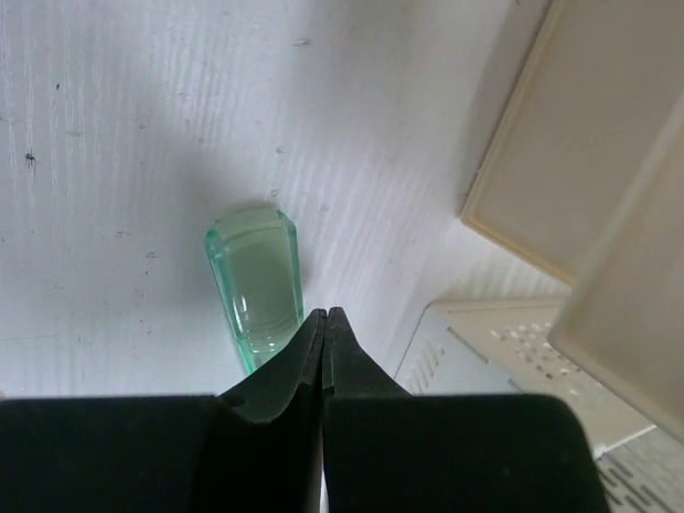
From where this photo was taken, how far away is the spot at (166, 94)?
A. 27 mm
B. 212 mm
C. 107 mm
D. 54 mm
C
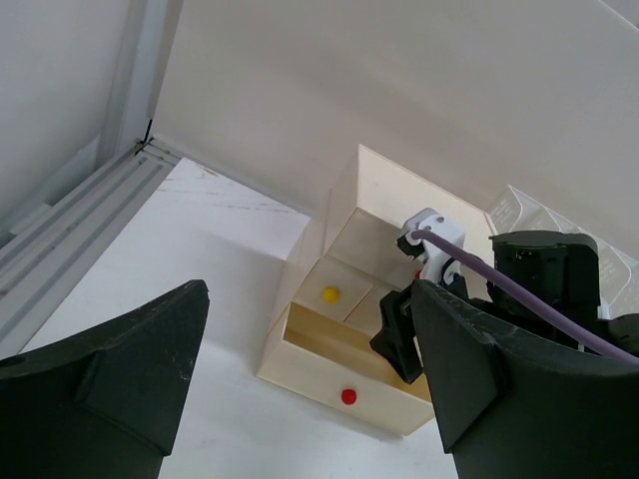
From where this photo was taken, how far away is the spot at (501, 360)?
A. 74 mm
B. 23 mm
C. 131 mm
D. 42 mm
A
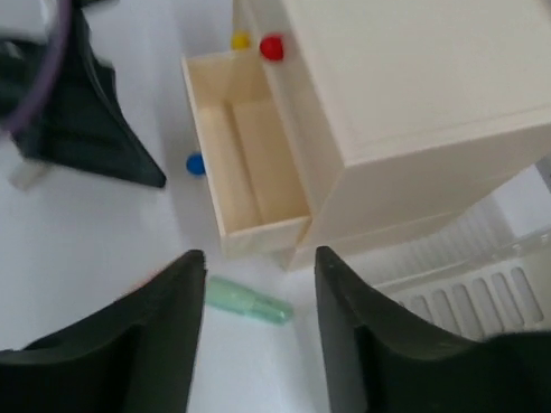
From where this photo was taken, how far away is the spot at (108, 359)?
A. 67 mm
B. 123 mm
A
